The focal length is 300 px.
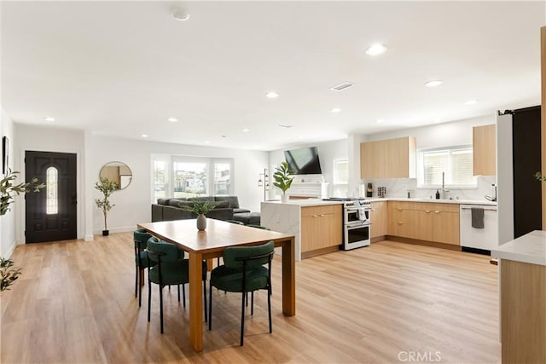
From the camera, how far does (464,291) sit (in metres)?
3.38

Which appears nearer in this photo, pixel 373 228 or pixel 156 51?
pixel 156 51

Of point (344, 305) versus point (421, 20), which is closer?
point (421, 20)

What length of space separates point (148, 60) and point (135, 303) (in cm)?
249

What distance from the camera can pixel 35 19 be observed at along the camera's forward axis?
6.98ft

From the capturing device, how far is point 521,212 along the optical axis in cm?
282

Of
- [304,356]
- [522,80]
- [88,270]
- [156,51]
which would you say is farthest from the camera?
[88,270]

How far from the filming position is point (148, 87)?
3.65 metres

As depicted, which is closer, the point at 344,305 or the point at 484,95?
the point at 344,305

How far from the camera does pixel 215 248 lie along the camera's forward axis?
2342 mm

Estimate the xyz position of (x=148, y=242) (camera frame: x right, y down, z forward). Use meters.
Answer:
(-1.09, 0.53, 2.59)

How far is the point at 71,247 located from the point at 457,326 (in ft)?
21.3

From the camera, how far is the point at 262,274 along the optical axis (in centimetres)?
258

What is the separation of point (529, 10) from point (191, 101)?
3716mm

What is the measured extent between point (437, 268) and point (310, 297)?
2216mm

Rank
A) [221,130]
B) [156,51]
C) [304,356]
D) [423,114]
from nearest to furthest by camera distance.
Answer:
1. [304,356]
2. [156,51]
3. [423,114]
4. [221,130]

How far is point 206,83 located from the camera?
11.6ft

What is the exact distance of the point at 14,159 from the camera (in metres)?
5.79

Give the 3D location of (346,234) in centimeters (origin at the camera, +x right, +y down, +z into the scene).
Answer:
(136, 96, 547)

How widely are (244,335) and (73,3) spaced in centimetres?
273

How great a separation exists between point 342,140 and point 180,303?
637 cm

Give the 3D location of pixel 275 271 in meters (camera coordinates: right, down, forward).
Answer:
(0.04, 1.29, 4.25)

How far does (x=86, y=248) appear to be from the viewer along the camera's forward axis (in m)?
5.78
